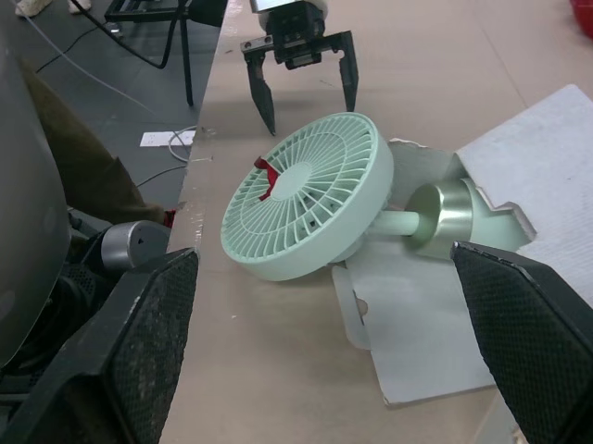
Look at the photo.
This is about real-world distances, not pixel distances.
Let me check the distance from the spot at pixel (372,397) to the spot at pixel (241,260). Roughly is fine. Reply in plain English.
Close to 13 cm.
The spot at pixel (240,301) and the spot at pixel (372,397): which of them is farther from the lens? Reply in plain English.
the spot at pixel (240,301)
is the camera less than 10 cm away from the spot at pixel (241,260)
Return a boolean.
False
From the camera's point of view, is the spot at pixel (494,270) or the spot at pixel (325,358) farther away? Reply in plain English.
My answer is the spot at pixel (325,358).
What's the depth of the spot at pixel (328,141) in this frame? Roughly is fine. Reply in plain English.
Maybe 28 cm.
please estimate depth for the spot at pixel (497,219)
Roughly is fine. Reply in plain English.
Estimated at 25 cm.
